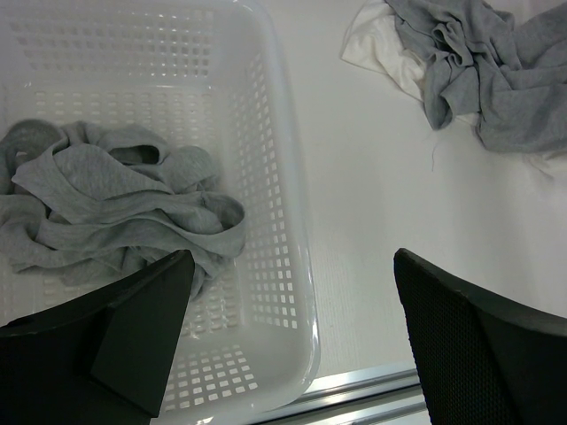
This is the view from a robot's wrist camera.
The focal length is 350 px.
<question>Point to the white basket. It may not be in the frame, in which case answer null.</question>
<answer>[267, 53]</answer>
